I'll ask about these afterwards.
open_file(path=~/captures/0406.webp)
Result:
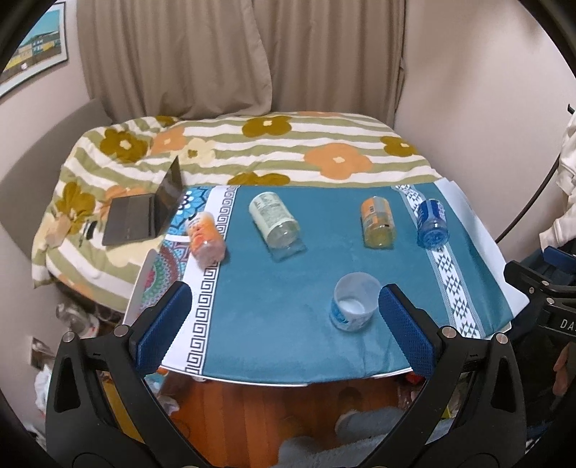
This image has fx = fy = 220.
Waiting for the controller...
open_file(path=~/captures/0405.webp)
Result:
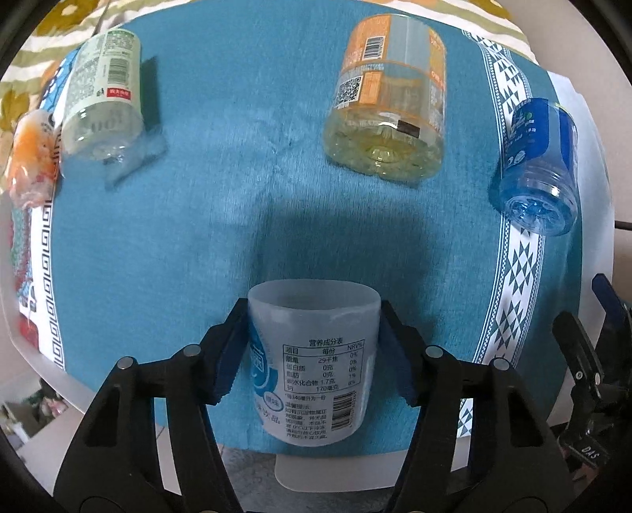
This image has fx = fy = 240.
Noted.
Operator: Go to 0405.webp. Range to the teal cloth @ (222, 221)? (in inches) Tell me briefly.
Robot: I'd say 5.4 in.
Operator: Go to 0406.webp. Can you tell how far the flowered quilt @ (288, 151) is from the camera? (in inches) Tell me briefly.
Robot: 37.7 in or so.
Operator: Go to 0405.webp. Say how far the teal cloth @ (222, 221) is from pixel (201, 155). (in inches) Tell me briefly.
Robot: Roughly 1.8 in in a straight line.
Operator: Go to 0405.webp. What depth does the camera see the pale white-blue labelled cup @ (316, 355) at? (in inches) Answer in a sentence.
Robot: The camera is 3.2 in from the pale white-blue labelled cup @ (316, 355).
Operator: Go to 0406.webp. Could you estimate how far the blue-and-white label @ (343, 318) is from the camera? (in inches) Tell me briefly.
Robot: Approximately 10.4 in.
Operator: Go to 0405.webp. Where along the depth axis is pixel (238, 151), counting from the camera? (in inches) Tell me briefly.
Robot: Approximately 5.3 in.
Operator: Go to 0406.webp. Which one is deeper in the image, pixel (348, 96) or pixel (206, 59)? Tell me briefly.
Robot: I think pixel (348, 96).
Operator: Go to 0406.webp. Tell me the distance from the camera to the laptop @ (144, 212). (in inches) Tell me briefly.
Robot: The depth is 28.9 in.
